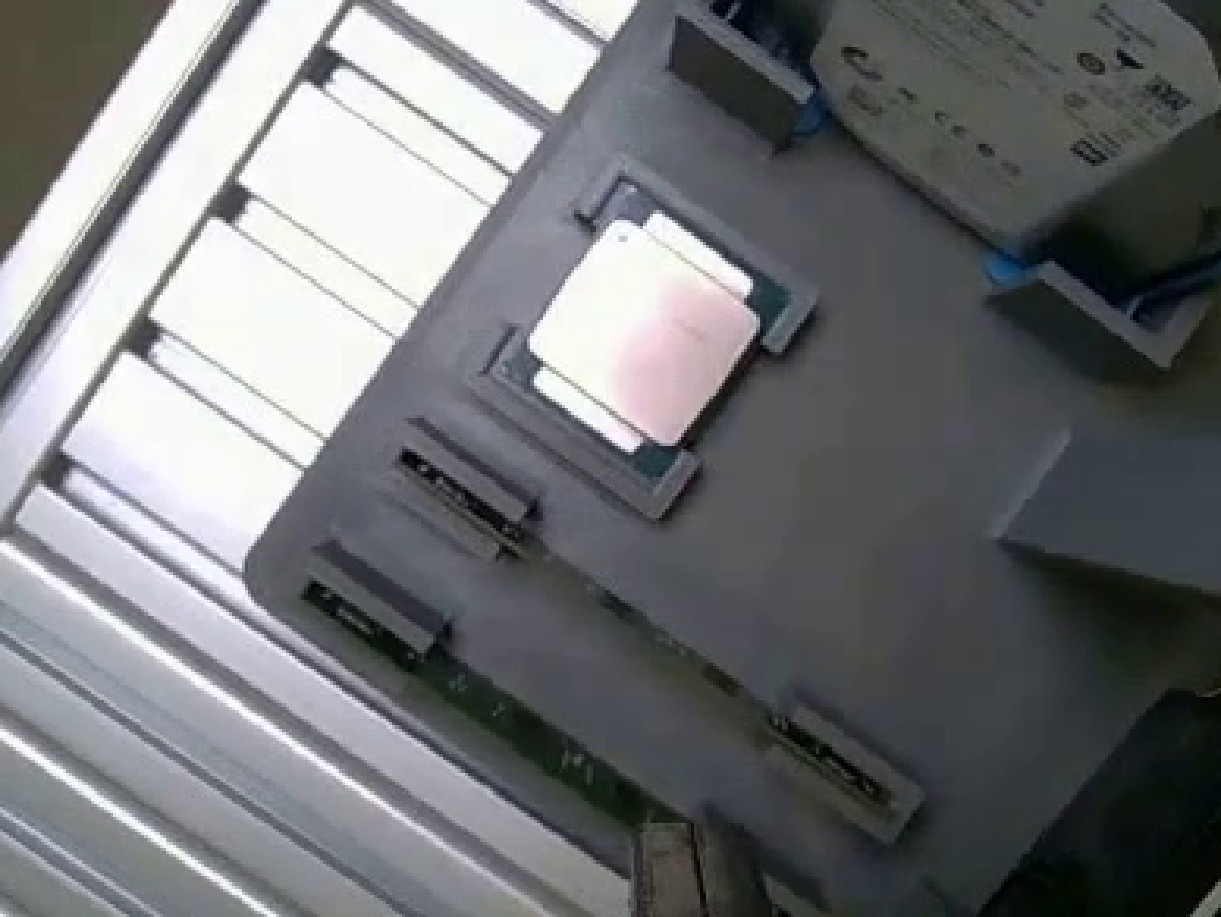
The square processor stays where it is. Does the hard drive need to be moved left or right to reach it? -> left
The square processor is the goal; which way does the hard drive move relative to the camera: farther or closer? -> farther
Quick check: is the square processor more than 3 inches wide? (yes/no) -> no
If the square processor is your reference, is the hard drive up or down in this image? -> up
